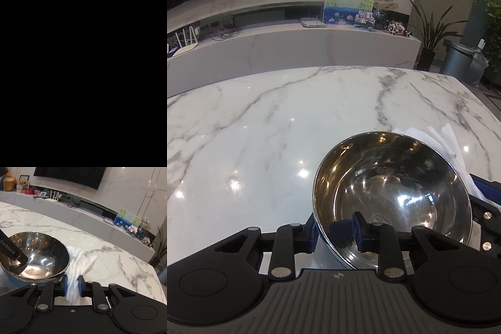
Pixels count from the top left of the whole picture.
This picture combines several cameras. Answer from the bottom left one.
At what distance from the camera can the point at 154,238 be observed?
1.438 metres

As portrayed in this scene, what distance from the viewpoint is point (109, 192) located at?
4.413ft

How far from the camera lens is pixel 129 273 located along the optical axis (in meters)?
0.350

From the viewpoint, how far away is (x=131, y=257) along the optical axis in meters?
0.477

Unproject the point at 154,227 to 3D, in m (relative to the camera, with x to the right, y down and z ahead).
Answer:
(1.182, -0.380, 1.372)

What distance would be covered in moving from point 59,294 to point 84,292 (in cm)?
2.5

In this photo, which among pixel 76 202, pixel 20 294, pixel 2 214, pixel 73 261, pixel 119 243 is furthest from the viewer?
pixel 76 202

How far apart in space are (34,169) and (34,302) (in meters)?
2.238

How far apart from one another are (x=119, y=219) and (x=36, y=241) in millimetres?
1506

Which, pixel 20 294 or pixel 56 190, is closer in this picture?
pixel 20 294

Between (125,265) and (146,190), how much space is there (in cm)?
151.0

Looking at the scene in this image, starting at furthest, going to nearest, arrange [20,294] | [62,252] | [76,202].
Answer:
1. [76,202]
2. [62,252]
3. [20,294]

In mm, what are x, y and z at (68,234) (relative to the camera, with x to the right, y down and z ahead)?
(-63, -68, 421)

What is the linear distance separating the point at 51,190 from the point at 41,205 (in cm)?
37.4

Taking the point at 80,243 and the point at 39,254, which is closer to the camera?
the point at 39,254

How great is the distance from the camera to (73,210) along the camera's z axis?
4.472ft

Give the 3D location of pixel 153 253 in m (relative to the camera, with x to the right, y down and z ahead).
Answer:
(1.080, 0.039, 1.316)

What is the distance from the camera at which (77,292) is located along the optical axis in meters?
0.117

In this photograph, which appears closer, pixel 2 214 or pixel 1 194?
pixel 2 214

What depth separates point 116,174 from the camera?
1171 millimetres

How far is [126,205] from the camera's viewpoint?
137.2 cm

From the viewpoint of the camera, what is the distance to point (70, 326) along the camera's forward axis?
0.132ft

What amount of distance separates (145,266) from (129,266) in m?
0.154
